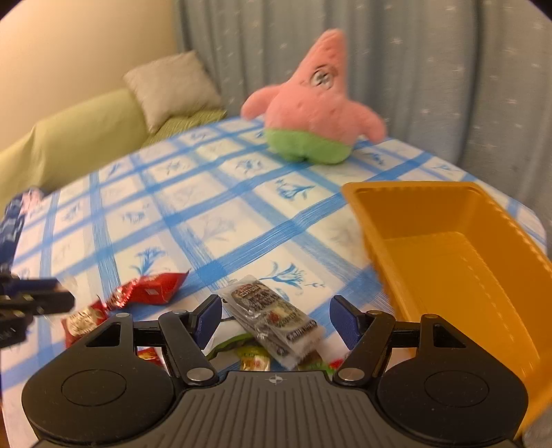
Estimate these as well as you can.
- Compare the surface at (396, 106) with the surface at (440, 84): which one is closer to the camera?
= surface at (440, 84)
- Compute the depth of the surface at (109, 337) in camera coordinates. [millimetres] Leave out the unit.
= 70
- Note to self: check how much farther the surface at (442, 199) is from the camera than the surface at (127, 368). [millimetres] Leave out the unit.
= 215
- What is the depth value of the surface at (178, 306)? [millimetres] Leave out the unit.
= 234
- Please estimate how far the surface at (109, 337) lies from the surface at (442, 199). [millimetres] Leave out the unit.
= 338
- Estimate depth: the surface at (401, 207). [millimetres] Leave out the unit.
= 268
